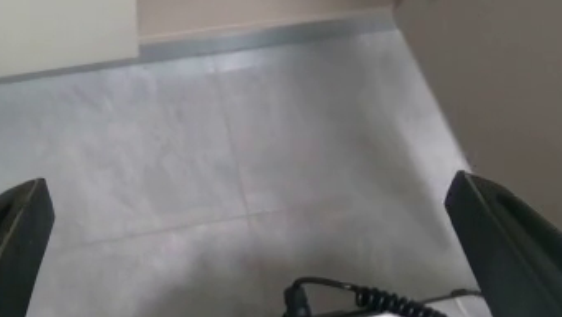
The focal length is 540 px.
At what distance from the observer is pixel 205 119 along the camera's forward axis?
0.799 metres

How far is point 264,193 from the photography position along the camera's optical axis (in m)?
0.803

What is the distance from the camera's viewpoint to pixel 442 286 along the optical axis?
33.00 inches

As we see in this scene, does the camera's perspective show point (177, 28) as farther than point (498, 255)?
Yes

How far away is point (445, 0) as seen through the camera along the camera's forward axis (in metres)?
0.768

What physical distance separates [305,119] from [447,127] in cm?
23.3

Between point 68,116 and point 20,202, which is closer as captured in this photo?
point 20,202

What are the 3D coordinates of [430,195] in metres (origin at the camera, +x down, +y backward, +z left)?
(0.060, -0.880, -0.232)

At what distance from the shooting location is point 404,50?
0.907 m

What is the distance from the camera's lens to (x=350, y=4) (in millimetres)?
753

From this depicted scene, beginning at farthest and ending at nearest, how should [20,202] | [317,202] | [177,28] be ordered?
[317,202] > [177,28] > [20,202]

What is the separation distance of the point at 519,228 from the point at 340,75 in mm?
763

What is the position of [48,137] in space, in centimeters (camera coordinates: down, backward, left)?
(-3.0, -73.4, 32.7)

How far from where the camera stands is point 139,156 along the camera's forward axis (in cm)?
76.4

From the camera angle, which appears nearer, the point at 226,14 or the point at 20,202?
the point at 20,202

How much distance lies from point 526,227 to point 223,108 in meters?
0.707

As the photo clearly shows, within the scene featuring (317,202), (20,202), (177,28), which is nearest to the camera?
(20,202)

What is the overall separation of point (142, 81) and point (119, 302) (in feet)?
1.043

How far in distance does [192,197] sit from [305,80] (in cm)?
25.1

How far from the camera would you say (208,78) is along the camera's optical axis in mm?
809

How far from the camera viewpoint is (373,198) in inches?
33.43

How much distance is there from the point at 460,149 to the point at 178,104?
16.57 inches

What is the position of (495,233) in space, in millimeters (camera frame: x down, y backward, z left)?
(17, -123, -46)
